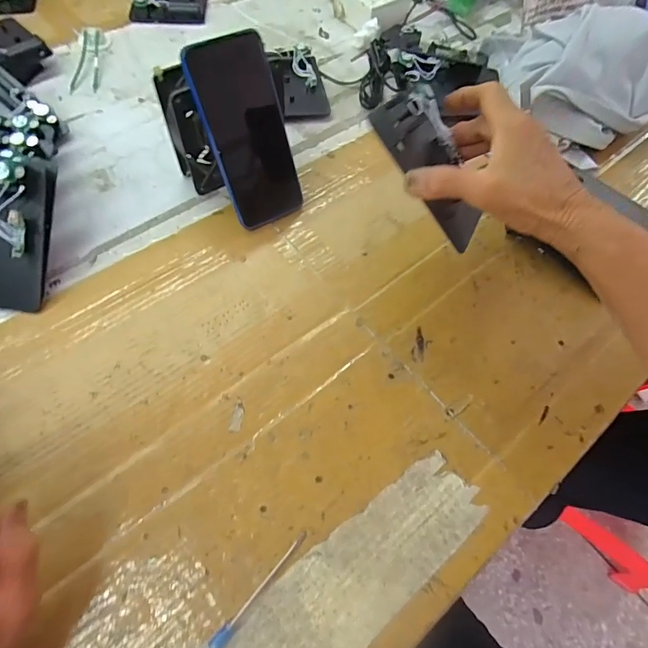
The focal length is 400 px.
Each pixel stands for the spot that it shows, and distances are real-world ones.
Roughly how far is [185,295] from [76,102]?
0.347m

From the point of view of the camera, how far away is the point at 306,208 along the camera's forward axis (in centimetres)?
46.0

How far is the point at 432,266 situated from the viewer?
43.2 centimetres

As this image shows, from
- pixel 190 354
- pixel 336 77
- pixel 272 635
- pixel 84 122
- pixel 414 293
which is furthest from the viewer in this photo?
pixel 336 77

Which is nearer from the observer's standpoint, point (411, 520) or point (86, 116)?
point (411, 520)

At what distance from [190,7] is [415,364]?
2.139 feet

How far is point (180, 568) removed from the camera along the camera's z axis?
11.38 inches

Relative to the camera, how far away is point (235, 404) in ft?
1.144

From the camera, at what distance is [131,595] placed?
28.0 cm

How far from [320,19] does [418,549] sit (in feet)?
2.484

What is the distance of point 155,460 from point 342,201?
331mm

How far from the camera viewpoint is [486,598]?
973mm

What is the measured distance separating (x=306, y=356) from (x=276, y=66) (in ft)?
0.946

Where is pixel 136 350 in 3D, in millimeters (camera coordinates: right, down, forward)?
(-170, 24, 365)

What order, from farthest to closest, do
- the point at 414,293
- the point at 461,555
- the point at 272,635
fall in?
the point at 414,293
the point at 461,555
the point at 272,635

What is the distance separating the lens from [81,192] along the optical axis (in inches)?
17.88

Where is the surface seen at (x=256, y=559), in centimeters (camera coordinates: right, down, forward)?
(-5.0, 17.4, 29.6)

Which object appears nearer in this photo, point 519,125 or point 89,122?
point 519,125

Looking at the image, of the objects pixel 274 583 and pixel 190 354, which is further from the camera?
pixel 190 354

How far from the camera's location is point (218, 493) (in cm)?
31.6

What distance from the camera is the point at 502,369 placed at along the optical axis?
381mm

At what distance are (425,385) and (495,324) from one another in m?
0.102

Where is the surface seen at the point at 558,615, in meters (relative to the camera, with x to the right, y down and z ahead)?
(0.554, 0.689, 0.954)
